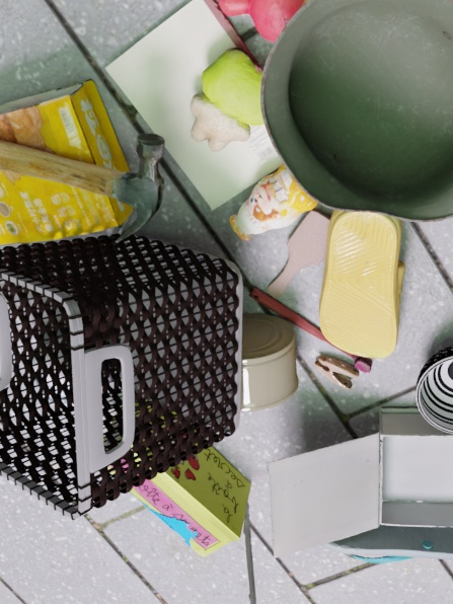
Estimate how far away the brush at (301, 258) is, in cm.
115.6
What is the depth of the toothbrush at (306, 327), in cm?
120.5
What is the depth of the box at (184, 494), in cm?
129.7
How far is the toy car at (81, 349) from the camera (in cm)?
125.4
